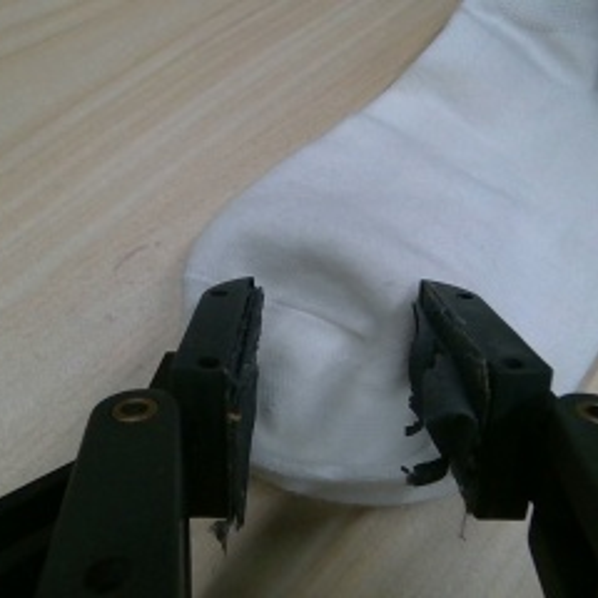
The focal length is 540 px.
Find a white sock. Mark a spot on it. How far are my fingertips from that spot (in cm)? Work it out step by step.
Where the fingertips would meet: pixel (337, 335), depth ~ 11.4 cm
White sock: pixel (499, 185), depth ~ 13.5 cm
Forward = object depth - fingertip depth = 13.5 - 11.4 = 2.1 cm
Right of the fingertips ~ 4.2 cm
Down from the fingertips ~ -3.6 cm
Total distance = sqrt(forward**2 + right**2 + down**2) = sqrt(2.1**2 + 4.2**2 + (-3.6)**2) = 5.9 cm
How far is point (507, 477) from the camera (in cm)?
6.9
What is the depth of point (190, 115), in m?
0.145
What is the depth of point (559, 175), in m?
0.140
